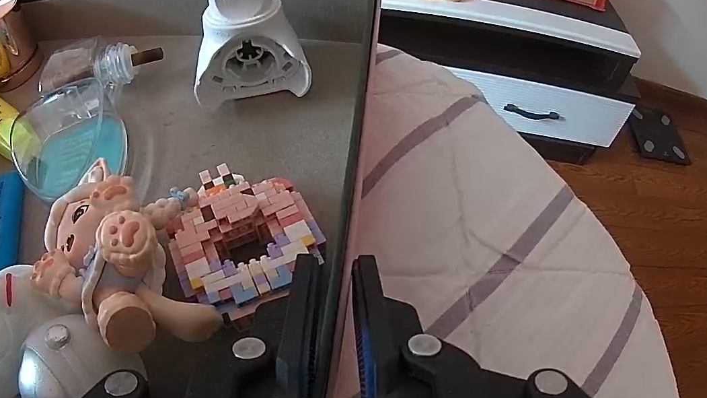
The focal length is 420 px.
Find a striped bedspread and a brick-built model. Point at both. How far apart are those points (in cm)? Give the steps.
Striped bedspread: pixel (475, 234), depth ≈ 15.7 cm
Brick-built model: pixel (233, 246), depth ≈ 13.7 cm
Offset across the image ≈ 9.1 cm
Depth offset = 15.7 − 13.7 = 2.0 cm
Straight-line distance = √(offset across the image² + depth offset²) = √(9.1² + 2.0²) = 9.3 cm
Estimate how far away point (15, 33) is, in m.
0.20
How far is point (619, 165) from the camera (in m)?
1.06
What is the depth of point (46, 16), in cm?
23.0
